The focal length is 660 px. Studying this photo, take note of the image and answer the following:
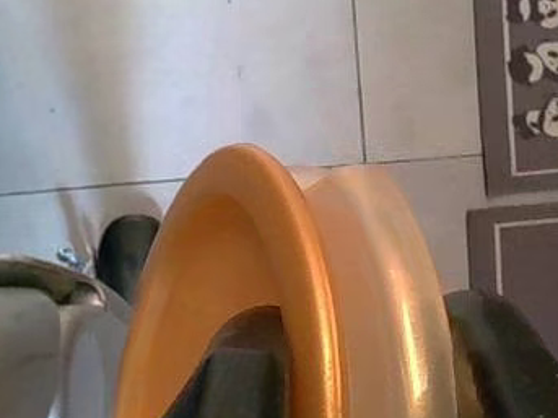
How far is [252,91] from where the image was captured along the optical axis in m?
0.616

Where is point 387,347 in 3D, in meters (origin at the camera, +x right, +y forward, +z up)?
(0.013, 0.078, -0.017)

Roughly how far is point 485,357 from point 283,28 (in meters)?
0.570

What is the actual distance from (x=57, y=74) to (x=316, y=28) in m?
0.236

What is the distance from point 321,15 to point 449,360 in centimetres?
57.2

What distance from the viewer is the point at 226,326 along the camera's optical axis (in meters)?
0.092

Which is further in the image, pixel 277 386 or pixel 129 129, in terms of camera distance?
pixel 129 129

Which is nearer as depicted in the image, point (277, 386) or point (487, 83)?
point (277, 386)

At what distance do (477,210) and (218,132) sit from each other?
0.257 m

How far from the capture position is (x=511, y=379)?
0.069 meters

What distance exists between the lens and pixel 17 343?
0.709 feet

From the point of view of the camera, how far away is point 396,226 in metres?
0.091

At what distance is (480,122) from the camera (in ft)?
2.054

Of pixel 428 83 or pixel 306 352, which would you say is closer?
pixel 306 352

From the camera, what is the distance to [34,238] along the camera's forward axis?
0.614m

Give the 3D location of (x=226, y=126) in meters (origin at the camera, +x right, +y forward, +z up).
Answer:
(-0.048, 0.616, 0.075)

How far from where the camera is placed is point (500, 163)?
627mm

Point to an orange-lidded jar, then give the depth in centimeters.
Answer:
[313, 368], 7.6 centimeters
